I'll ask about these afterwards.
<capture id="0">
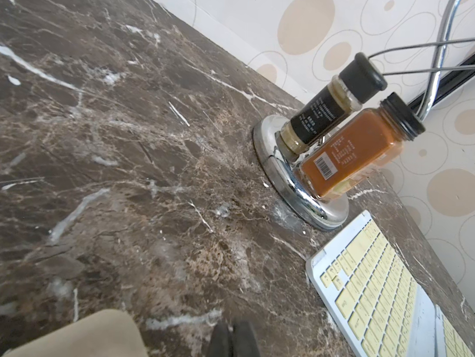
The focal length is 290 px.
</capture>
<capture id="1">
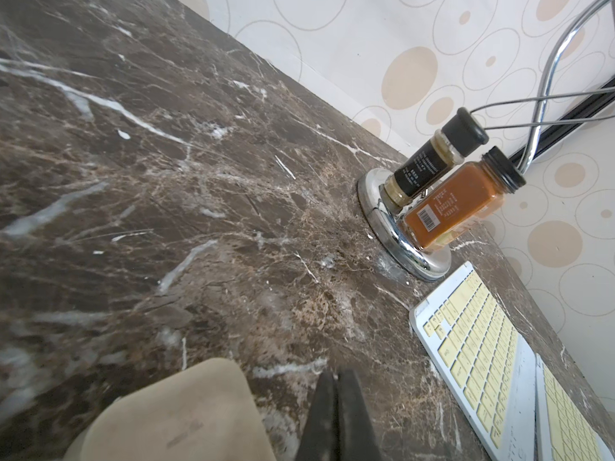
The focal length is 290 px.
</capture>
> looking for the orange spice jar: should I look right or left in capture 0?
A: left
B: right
B
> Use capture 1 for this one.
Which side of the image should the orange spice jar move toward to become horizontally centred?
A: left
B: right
A
